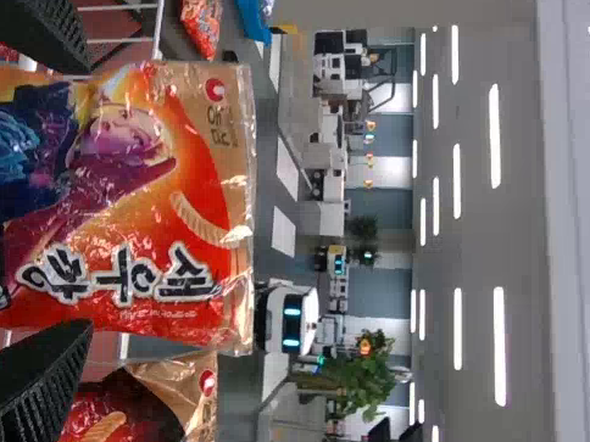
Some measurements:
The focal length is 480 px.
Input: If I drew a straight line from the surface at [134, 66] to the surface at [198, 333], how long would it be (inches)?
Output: 5.7
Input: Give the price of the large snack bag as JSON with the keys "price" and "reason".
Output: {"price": null, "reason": "can't tell from the photo"}
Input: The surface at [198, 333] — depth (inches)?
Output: 9.9
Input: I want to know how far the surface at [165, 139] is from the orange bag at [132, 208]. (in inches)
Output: 1.6
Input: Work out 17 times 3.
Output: 51
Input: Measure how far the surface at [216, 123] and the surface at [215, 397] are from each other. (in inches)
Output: 6.2
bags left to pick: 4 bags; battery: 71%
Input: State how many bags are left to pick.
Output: 4 bags
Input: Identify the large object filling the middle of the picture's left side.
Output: a bag of snacks
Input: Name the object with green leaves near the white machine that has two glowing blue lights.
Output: a potted plant
